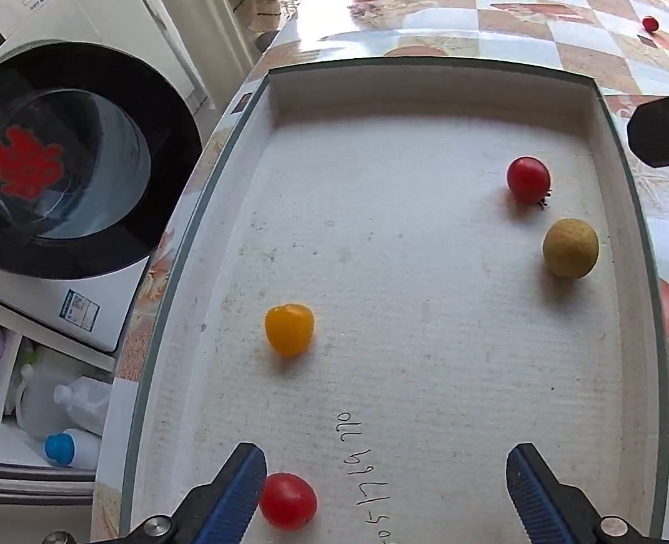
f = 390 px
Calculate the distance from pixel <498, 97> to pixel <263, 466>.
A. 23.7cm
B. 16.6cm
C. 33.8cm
A
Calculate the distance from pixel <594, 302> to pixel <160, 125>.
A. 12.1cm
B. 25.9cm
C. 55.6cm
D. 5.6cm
C
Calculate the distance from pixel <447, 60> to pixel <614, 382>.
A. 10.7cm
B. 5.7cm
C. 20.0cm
C
